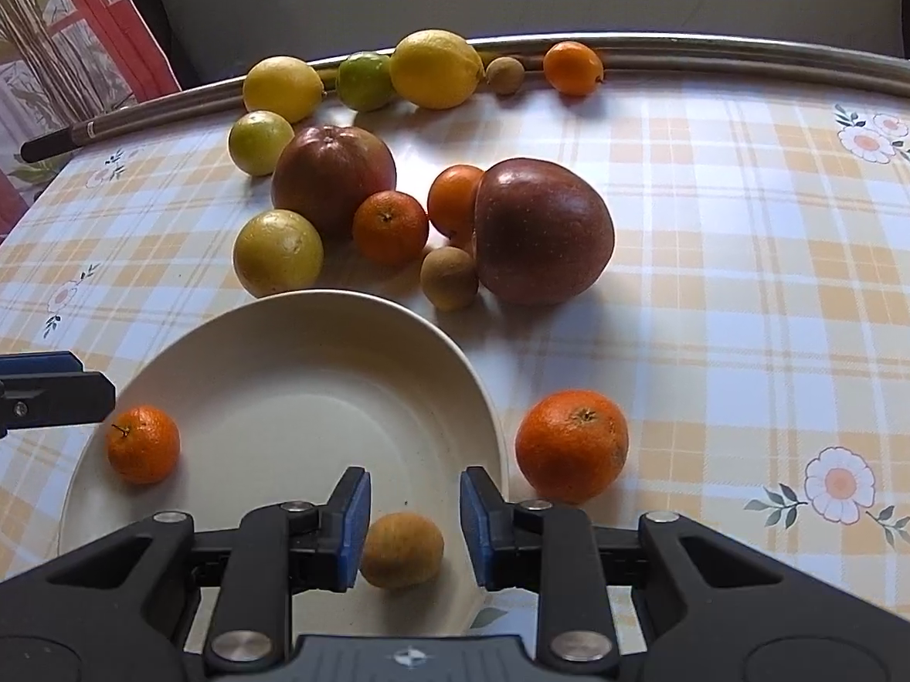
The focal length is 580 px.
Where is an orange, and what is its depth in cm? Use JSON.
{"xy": [575, 436], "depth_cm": 18.0}
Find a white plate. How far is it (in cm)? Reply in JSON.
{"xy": [287, 391], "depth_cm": 26.3}
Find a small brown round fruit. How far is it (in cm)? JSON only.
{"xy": [403, 551], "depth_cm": 16.3}
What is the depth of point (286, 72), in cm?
39.7
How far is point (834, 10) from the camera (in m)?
0.91
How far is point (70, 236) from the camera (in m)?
0.44
